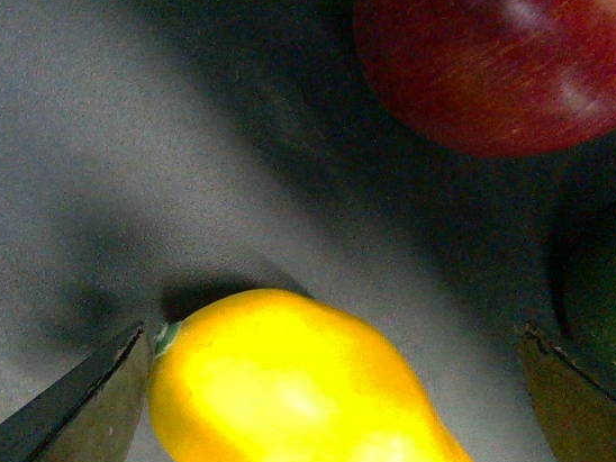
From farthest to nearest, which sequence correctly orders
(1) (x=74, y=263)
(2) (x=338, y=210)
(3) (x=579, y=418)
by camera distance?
(2) (x=338, y=210)
(1) (x=74, y=263)
(3) (x=579, y=418)

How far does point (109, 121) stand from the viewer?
122mm

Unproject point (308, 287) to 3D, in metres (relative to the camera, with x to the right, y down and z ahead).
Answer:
(0.000, 0.018, 0.146)

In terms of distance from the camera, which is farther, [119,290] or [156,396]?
[119,290]

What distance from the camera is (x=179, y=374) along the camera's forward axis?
94mm

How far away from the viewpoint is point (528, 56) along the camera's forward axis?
89 mm

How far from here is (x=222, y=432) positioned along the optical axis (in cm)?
9.0

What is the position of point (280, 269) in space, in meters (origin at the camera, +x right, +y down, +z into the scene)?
(-0.009, 0.012, 0.141)

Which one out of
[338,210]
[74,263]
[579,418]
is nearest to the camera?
[579,418]

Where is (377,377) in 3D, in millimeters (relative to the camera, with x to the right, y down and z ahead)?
(15, 32, 99)

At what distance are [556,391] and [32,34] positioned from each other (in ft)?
0.491

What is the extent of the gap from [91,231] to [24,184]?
21 millimetres

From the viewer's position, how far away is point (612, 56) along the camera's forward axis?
8.9 centimetres

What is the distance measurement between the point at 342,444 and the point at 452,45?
85 mm

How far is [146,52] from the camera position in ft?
0.409

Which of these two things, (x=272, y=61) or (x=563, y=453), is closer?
(x=563, y=453)

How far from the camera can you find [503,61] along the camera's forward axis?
0.091 metres

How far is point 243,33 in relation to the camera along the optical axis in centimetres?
13.4

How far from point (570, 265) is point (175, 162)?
14.6cm

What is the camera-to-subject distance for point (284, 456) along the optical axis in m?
0.090

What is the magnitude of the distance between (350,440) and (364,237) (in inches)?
2.87

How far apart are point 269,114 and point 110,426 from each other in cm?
9.5
